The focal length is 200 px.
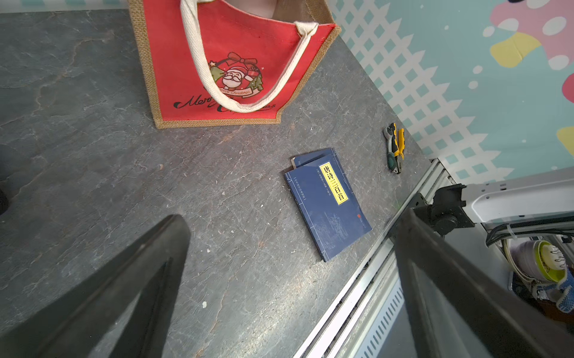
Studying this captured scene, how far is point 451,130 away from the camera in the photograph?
60.6cm

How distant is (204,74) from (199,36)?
3.3 centimetres

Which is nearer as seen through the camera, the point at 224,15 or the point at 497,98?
the point at 224,15

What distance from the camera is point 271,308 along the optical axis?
335 mm

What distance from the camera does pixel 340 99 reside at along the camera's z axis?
58.3cm

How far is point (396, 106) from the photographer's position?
2.176ft

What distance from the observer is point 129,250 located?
0.067 meters

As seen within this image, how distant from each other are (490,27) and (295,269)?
66.8 centimetres

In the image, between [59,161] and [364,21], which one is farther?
[364,21]

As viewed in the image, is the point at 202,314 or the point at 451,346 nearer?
the point at 451,346

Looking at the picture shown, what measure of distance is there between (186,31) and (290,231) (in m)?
0.322

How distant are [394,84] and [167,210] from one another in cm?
70.1

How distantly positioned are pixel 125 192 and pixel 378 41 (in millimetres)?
734

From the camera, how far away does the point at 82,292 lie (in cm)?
5.4

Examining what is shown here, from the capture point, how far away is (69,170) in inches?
10.98

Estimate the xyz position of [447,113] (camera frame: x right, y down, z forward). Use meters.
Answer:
(0.480, -0.168, 0.594)

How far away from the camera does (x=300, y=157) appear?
43.6cm

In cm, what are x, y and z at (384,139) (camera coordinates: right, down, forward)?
(30.3, -10.1, 61.7)

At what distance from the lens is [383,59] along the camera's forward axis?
24.66 inches

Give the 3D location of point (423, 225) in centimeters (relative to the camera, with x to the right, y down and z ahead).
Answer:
(5.4, 1.9, 7.9)

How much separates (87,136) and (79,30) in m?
0.198

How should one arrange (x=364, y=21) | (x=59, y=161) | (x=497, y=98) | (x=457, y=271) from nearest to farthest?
(x=457, y=271) → (x=59, y=161) → (x=497, y=98) → (x=364, y=21)

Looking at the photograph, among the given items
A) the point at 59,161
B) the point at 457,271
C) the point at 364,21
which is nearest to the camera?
the point at 457,271
